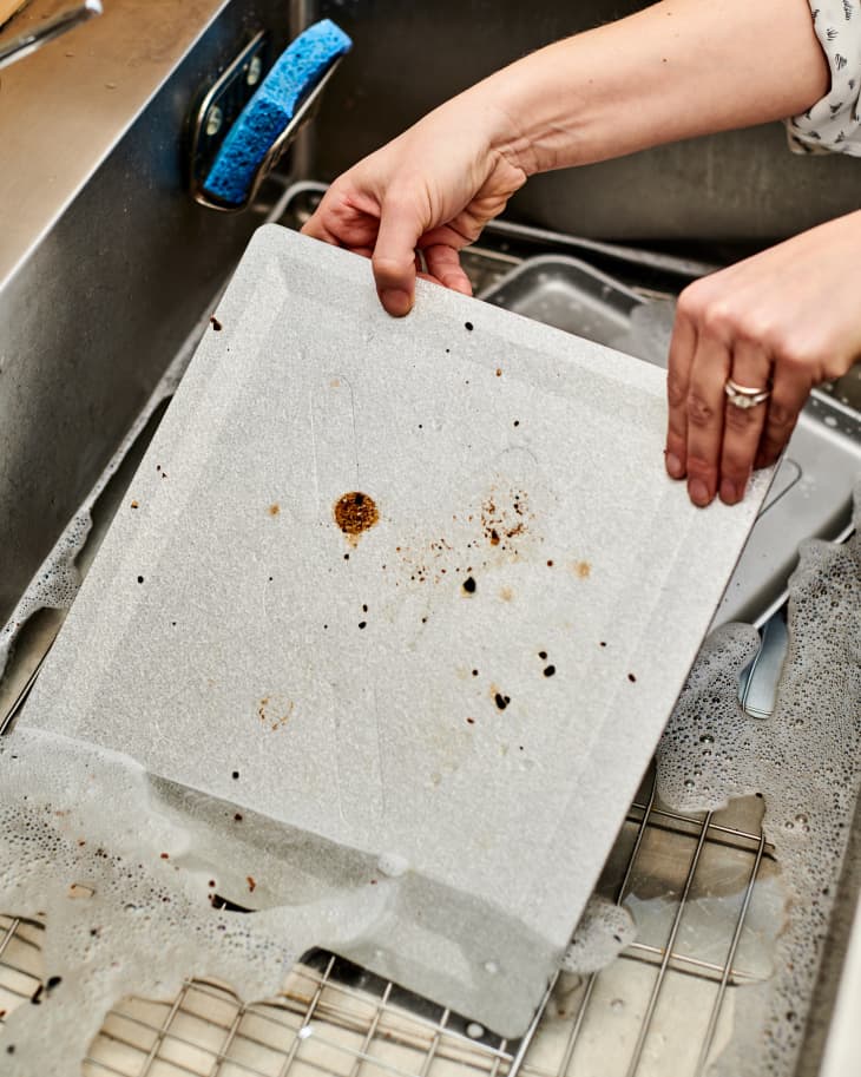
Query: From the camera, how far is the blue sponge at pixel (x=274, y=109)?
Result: The blue sponge at pixel (x=274, y=109) sits about 788 millimeters away.
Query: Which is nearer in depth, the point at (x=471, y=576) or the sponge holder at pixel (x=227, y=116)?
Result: The point at (x=471, y=576) is closer to the camera.
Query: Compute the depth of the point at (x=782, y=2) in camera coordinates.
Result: Depth: 708 millimeters.
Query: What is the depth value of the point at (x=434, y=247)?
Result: That's 763 millimeters.
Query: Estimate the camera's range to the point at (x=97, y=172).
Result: Roughly 717 millimeters.
